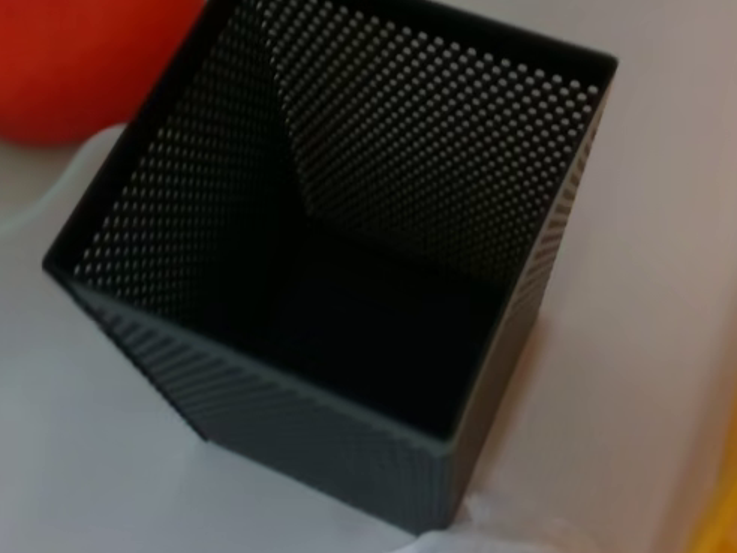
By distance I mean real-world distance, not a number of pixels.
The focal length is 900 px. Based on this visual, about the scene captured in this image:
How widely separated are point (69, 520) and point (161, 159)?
11.7 centimetres

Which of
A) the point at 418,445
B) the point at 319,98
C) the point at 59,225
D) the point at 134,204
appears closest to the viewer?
the point at 418,445

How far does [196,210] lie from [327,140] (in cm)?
3.9

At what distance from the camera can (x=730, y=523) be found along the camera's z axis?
15.9cm

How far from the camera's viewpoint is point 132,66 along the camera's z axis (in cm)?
25.2

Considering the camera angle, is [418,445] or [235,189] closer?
[418,445]

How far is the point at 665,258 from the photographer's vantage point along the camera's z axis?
25.9 centimetres

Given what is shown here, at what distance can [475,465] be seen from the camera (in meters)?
0.234

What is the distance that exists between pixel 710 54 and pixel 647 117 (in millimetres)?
30

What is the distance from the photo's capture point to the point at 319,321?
9.98 inches

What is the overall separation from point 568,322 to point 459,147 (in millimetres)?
79

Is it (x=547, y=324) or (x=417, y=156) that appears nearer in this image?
(x=417, y=156)

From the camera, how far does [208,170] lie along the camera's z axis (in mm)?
188

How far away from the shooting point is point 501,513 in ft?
0.759

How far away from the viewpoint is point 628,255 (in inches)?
10.23

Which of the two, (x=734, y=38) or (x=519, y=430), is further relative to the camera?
(x=734, y=38)

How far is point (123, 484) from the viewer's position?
24.0cm

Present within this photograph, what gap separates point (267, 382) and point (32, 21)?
5.74 inches

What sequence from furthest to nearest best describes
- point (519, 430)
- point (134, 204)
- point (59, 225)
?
point (59, 225) > point (519, 430) > point (134, 204)

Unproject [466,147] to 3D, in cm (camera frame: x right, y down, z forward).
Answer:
(2.1, -2.7, 19.4)

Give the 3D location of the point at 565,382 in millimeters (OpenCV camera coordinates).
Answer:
(53, 29, 245)

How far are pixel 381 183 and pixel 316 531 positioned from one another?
90mm

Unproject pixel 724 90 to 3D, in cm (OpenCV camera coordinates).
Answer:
(10.7, -5.6, 28.1)
